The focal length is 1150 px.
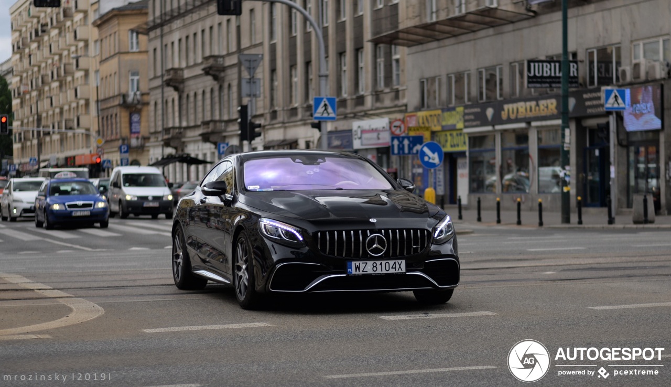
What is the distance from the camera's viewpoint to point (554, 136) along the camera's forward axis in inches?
1544

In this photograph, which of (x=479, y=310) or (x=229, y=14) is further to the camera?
(x=229, y=14)

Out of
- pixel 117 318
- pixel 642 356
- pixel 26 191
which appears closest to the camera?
pixel 642 356

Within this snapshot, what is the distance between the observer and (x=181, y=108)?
79812 millimetres

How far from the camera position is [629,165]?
35.4m

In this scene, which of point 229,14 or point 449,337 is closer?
point 449,337

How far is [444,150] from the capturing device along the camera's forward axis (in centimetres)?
4619

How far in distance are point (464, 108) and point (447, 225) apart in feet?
113

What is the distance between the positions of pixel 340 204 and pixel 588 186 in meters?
28.9

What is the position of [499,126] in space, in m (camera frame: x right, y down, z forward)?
(5.99, -2.44, 42.00)

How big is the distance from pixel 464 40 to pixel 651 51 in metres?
11.5

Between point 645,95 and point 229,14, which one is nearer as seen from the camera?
point 229,14

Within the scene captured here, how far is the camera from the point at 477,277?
1391 cm

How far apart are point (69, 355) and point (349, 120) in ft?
150

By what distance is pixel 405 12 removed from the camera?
47.3 meters

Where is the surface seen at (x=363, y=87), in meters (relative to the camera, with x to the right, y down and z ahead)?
(1.25, -4.78, 52.16)

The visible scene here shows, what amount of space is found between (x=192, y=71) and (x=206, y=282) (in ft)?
212

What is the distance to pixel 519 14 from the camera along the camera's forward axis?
1571 inches

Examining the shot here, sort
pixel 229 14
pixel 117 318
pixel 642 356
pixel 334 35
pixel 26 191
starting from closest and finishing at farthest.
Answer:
pixel 642 356
pixel 117 318
pixel 229 14
pixel 26 191
pixel 334 35

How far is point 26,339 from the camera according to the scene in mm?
8602

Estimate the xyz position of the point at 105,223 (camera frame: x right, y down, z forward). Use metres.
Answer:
(-6.41, 0.84, 32.16)

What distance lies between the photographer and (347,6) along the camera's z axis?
5259cm

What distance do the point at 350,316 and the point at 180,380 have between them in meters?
3.29
